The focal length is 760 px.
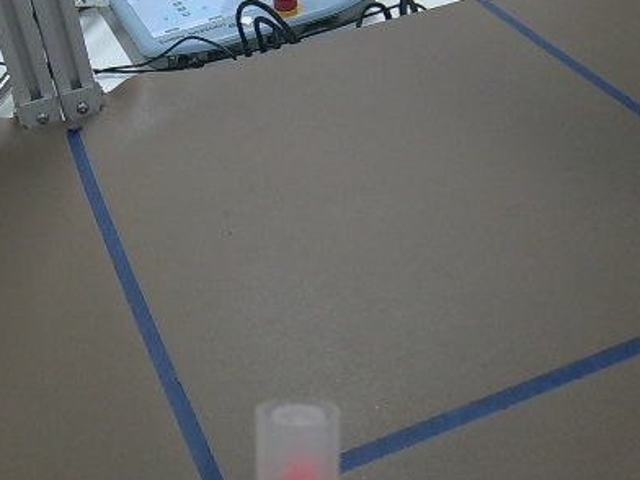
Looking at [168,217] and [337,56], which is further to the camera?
[337,56]

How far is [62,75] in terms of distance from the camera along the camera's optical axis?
57.6cm

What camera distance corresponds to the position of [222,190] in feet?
1.749

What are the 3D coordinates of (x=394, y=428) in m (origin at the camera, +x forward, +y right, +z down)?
(0.386, 0.037, 0.096)

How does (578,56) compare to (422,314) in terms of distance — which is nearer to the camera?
(422,314)

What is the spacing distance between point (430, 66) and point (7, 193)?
35.5cm

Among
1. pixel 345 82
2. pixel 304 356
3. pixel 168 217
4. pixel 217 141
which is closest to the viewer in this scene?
pixel 304 356

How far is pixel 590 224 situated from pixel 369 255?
142 mm

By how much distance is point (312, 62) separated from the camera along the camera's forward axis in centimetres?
66.0

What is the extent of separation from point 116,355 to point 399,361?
15.9 centimetres

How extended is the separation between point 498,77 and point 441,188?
0.153m

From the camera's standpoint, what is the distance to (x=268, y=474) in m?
0.147

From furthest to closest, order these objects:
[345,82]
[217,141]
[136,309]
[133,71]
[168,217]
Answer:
[133,71] > [345,82] > [217,141] > [168,217] > [136,309]

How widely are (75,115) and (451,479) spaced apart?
1.340ft

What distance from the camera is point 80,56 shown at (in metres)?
0.575

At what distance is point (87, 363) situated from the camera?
41.8 cm

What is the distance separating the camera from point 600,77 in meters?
0.628

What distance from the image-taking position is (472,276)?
467 millimetres

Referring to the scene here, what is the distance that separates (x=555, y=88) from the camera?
618 mm

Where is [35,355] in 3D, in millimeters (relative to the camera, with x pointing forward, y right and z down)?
(423, -165, 67)

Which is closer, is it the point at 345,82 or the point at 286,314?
the point at 286,314

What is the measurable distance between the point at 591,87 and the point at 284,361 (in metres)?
0.356

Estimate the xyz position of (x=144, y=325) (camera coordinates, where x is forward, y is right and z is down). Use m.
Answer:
(0.439, -0.103, 0.051)
